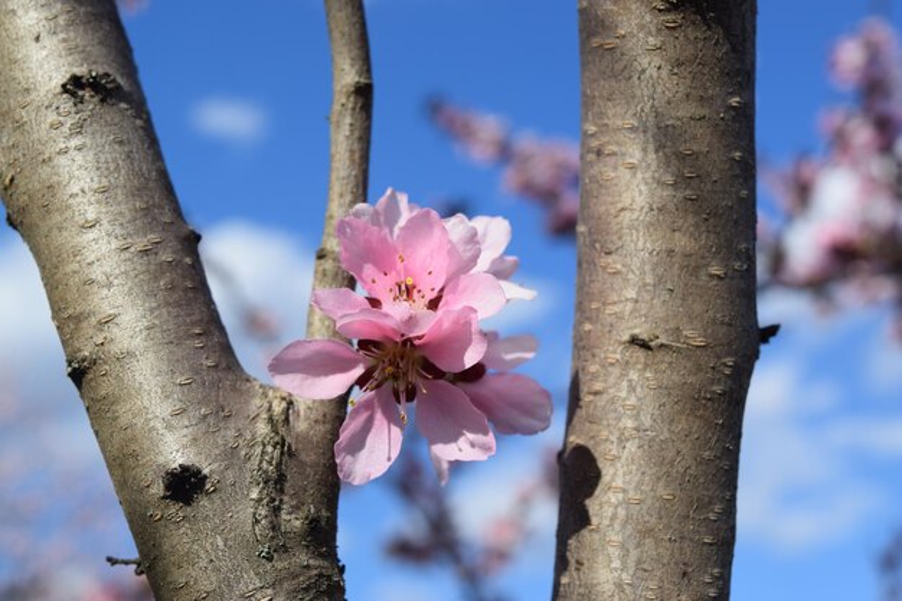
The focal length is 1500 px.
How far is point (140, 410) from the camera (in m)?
0.237
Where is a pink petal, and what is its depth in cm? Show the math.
Location: (316, 368)
Edges: (270, 371), (365, 366)
Apparent span = √((365 − 270)² + (371 − 366)²) = 95 px
Real span ≈ 1.5 cm
Depth = focal length × real span ÷ apparent span = 1500 × 1.5 ÷ 95 = 23.7 cm
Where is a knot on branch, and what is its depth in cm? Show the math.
Location: (91, 87)
Edges: (61, 87), (121, 87)
Apparent span = 121 − 61 = 60 px
Real span ≈ 1.1 cm
Depth = focal length × real span ÷ apparent span = 1500 × 1.1 ÷ 60 = 27.5 cm
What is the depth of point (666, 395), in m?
0.246
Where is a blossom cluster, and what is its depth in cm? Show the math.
Location: (420, 339)
Edges: (417, 206), (440, 477)
Apparent span = √((440 − 417)² + (477 − 206)²) = 272 px
Real span ≈ 4.5 cm
Depth = focal length × real span ÷ apparent span = 1500 × 4.5 ÷ 272 = 24.8 cm
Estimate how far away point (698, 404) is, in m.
0.247
